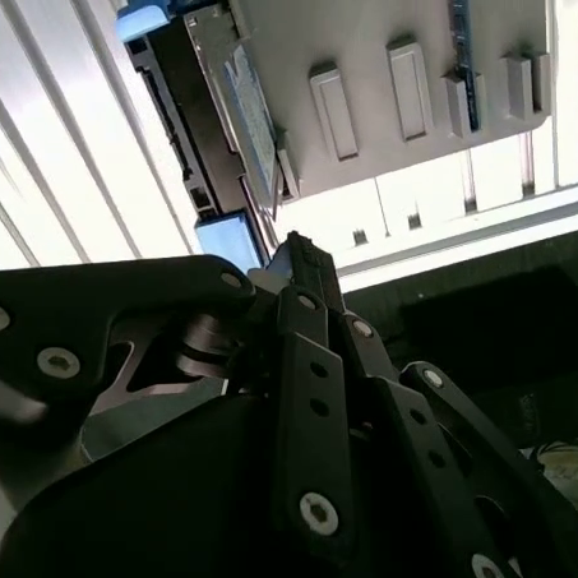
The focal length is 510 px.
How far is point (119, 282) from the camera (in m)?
0.095
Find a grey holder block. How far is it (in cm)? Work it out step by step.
Pixel: (406, 60)
Edges: (403, 45), (420, 136)
Size in pixels = sqrt((420 - 403)^2 + (136 - 45)^2) = 93 px
True size: about 5.3 cm
Distance from the camera = focal length * true size / size in pixels = 510 * 5.3 / 93 = 29.1 cm
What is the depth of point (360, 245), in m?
0.370
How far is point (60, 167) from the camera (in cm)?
34.1
